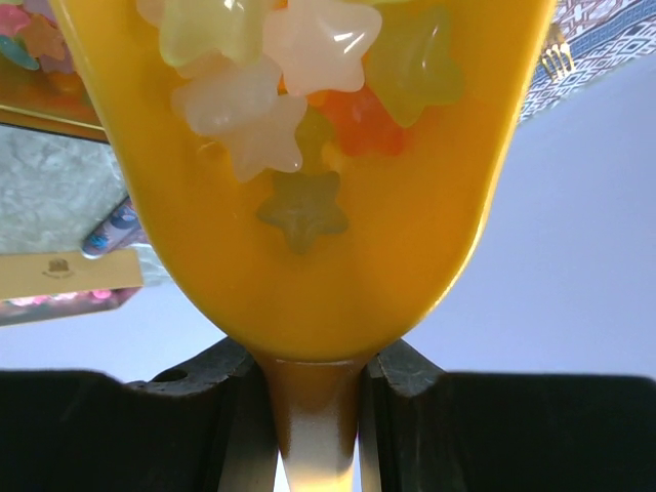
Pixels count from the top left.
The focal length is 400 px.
the glossy yellow plastic scoop seen at (308, 277) depth (from camera)	7.2 cm
the spot at pixel (604, 469) range from camera	2.8 cm
the glossy yellow plastic scoop seen at (308, 277) to the spot at pixel (78, 154) straight line	32.0 cm
depth excess of the spot at pixel (168, 344) over the spot at pixel (177, 396)	69.6 cm
the spot at pixel (78, 154) minus the spot at pixel (137, 150) depth	24.8 cm
line length the spot at pixel (546, 405) to the spot at pixel (168, 344)	79.8 cm
distance from the spot at pixel (604, 469) to the spot at pixel (177, 396)	3.9 cm
